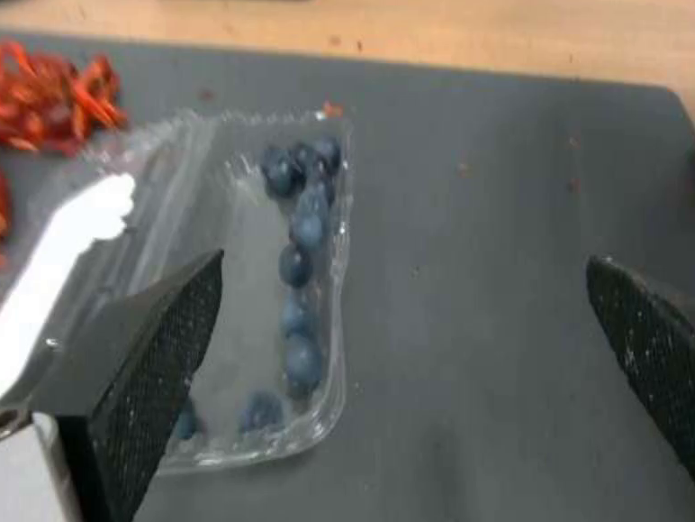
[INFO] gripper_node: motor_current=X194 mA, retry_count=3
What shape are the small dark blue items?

Round, like little balls

How far off is the takeout container near (297, 279) from whoever took this picture?

around 23.9 centimetres

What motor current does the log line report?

The log line reports a motor current of X194 mA.

The surface at (438, 416) and the surface at (30, 109): which is further from the camera?

the surface at (30, 109)

Need depth of the surface at (460, 107) from the camera.

around 37.2 centimetres

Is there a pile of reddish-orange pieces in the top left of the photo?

Yes, there is a pile of reddish-orange pieces in the top left.

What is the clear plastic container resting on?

A dark grey mat or board

